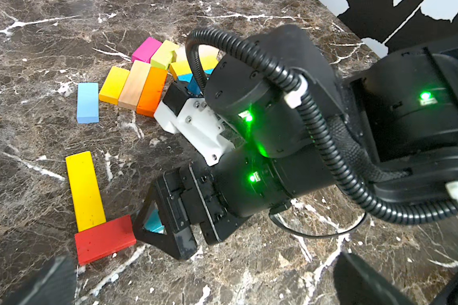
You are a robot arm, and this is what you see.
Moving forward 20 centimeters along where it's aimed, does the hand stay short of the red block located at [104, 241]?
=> No.
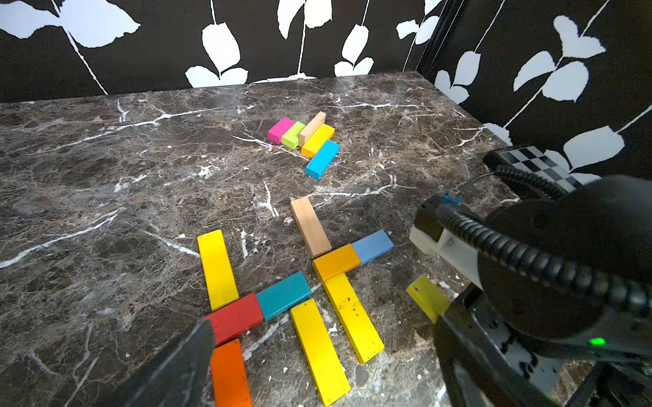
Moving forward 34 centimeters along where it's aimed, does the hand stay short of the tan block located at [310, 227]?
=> No.
